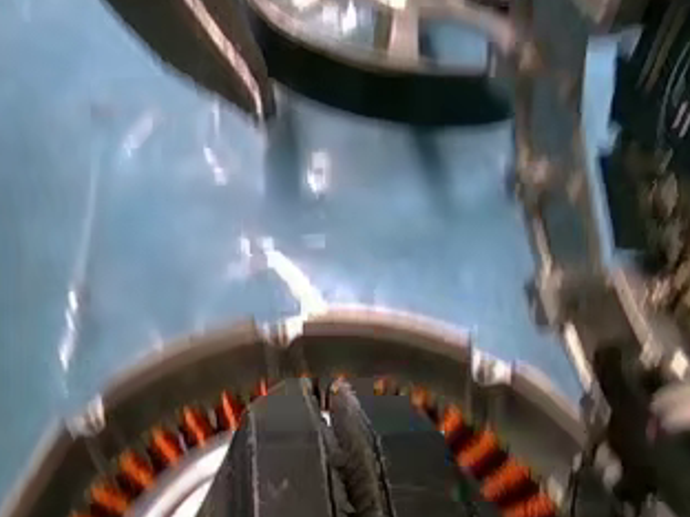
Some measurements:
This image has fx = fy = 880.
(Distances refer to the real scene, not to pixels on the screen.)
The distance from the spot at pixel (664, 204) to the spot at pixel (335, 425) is 5.0 cm.
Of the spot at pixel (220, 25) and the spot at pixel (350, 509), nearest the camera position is the spot at pixel (350, 509).
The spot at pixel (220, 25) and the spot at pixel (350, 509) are 9.4 cm apart.
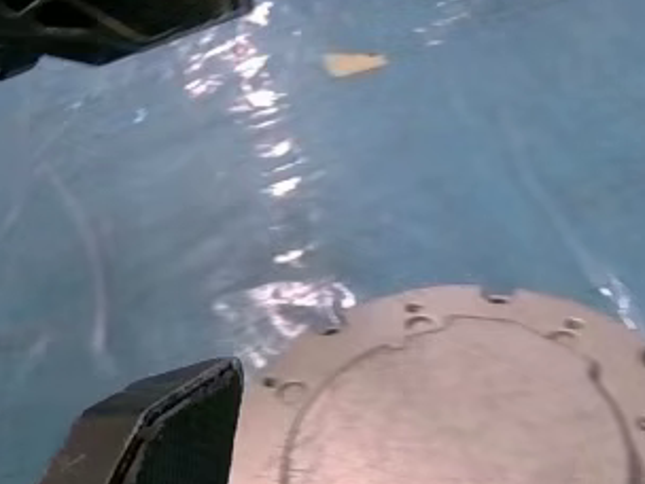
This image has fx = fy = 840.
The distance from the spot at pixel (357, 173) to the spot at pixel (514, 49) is 8.9 cm.
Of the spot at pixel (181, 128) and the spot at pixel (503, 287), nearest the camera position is the spot at pixel (503, 287).
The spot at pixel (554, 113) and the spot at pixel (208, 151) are 12.9 cm apart.
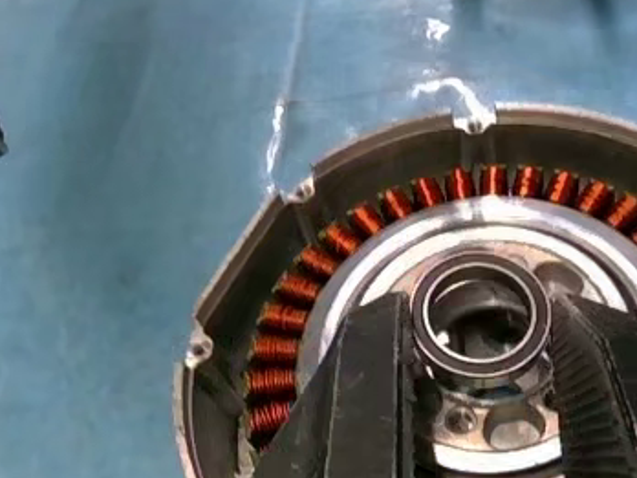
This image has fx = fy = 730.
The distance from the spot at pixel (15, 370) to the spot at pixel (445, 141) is 10.2 cm.
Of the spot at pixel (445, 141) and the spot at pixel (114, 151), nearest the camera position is the spot at pixel (445, 141).
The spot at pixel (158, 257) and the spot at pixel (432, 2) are 10.8 cm apart.
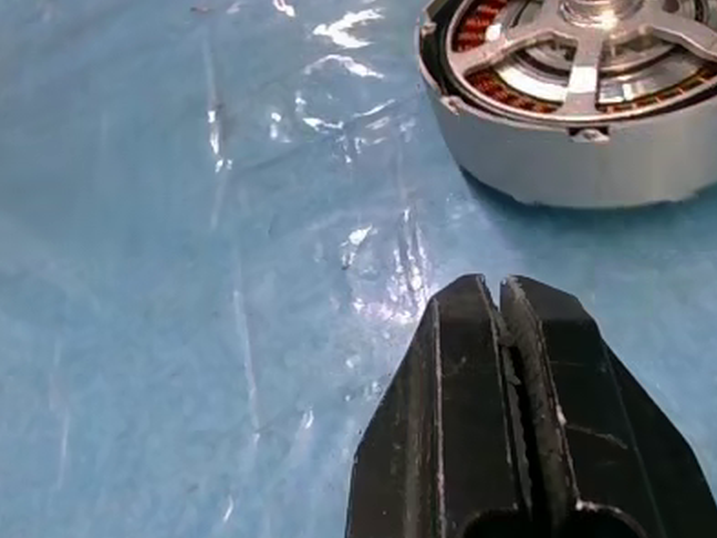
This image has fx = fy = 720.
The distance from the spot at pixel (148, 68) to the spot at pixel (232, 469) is 17.9 cm.
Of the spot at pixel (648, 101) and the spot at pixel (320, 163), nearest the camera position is the spot at pixel (648, 101).
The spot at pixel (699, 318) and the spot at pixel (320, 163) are 11.5 cm apart.
